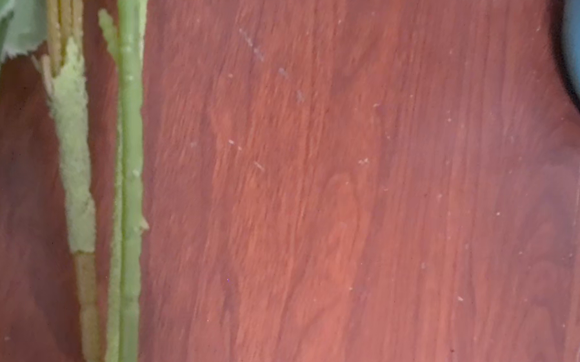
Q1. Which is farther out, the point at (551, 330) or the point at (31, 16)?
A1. The point at (551, 330).

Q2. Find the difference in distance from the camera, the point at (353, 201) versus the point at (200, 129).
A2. Approximately 0.034 metres.

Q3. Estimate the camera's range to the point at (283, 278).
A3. Approximately 0.155 metres.

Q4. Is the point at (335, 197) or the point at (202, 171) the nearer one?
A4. The point at (202, 171).

